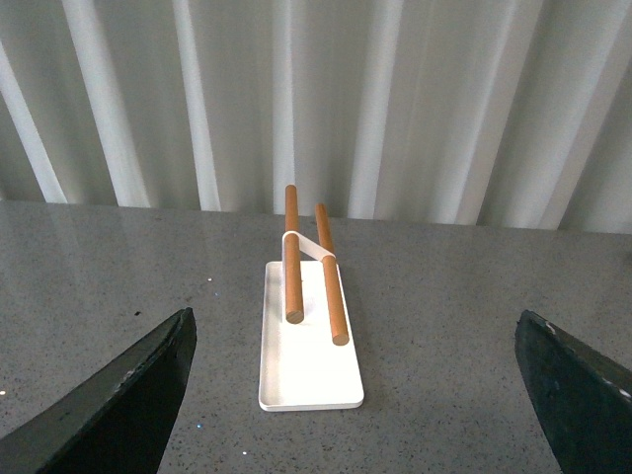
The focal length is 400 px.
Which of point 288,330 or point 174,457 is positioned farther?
point 288,330

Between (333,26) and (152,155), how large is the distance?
38.0 cm

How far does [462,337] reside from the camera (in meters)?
0.479

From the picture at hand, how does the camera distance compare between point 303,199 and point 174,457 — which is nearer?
point 174,457

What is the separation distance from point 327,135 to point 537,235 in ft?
1.387

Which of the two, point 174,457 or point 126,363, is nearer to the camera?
point 126,363

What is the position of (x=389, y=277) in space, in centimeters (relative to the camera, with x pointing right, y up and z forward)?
(10.9, -5.2, 58.2)

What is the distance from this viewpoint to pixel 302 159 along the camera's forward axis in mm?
671

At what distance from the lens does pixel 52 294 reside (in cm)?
51.8

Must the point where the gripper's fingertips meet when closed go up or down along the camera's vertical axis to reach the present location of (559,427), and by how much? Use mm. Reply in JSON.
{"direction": "down", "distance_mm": 18}

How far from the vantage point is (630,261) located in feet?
2.125

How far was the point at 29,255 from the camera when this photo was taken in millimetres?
595

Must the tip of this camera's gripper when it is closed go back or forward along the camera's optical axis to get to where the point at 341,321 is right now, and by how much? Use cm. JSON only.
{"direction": "forward", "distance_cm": 23.1}

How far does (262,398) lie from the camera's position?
391mm

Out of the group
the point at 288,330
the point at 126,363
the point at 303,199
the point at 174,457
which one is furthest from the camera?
the point at 303,199

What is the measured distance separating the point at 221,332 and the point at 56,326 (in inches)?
7.80

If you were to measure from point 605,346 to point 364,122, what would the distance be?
45.5 cm

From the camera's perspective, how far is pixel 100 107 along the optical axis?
628mm

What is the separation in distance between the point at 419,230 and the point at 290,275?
420 mm

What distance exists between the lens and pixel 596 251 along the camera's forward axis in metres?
0.673

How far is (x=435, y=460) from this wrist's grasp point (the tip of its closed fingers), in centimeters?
31.1

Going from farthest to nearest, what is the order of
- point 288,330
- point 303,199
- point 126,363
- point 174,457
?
point 303,199 → point 288,330 → point 174,457 → point 126,363

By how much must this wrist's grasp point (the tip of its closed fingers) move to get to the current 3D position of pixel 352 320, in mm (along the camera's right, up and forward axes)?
(37, -76, 395)

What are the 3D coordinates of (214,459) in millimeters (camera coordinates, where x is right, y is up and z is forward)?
(-87, -187, 337)

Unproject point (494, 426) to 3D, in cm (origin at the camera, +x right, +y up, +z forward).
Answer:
(17.1, -17.6, 37.5)

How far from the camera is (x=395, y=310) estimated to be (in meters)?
0.518

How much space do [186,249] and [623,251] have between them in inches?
29.15
